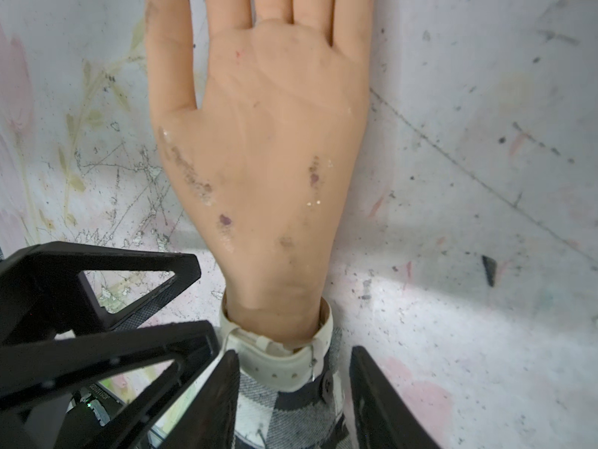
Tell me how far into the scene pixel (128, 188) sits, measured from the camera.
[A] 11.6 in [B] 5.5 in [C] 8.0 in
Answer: [C] 8.0 in
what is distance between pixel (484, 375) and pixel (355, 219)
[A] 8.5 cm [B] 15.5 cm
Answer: [A] 8.5 cm
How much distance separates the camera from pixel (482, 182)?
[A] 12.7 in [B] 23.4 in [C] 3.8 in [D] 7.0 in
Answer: [C] 3.8 in
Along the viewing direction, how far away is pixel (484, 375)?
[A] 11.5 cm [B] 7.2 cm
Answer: [A] 11.5 cm
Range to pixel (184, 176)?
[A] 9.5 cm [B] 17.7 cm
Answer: [A] 9.5 cm
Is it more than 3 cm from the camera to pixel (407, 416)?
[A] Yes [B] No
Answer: [A] Yes
